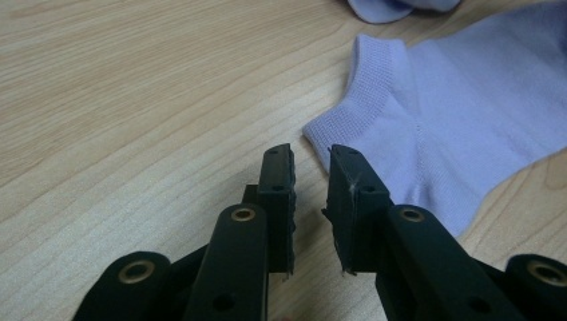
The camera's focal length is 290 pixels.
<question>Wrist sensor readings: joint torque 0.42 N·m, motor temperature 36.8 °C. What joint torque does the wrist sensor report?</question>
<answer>The reported joint torque is 0.42 N·m.</answer>
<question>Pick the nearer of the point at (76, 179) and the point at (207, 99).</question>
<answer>the point at (76, 179)</answer>
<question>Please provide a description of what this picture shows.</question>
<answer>The picture shows the dark jaws of a gripper above a light wood-grain surface, with a pale lilac sock to the right and another piece of similarly coloured fabric at the top edge.</answer>
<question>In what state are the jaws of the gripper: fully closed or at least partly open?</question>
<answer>Partly open</answer>
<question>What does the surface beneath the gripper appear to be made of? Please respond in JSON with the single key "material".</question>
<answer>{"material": "wood or wood-effect laminate"}</answer>
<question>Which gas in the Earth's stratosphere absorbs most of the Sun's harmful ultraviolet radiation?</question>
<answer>Ozone absorbs most of the Sun's harmful ultraviolet radiation.</answer>
